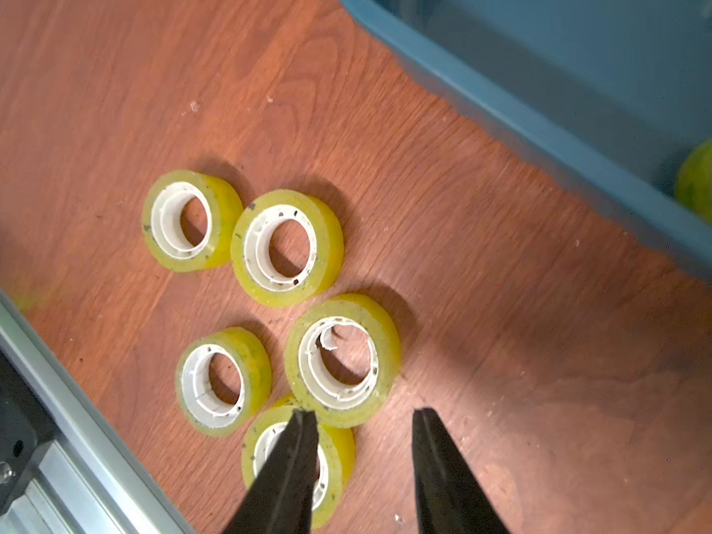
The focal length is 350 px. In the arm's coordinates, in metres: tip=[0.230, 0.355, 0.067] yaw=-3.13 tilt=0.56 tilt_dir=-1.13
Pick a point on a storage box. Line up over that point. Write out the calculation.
Storage box: at (476, 77)
Where the gripper would land: (404, 370)
Gap right in the picture ≈ 0.027 m
Gap up in the picture ≈ 0.086 m
Picture right, in the arm's axes = (cos(yaw), sin(yaw)) = (cos(-3.13), sin(-3.13)) = (-1.000, -0.012)
Picture up, in the arm's axes = (-sin(yaw), cos(yaw)) = (0.012, -1.000)
Move = gap right * picture right + gap up * picture up = 0.027 * (-1.000, -0.012) + 0.086 * (0.012, -1.000) = (-0.026, -0.086) m
New position = tip + move = (0.230, 0.355) + (-0.026, -0.086) = (0.204, 0.269) m
Length of the move = sqrt((-0.026)^2 + (-0.086)^2) = 0.090 m
Lined up to begin with (within 0.02 m)? 0.090 >= 0.02, so no
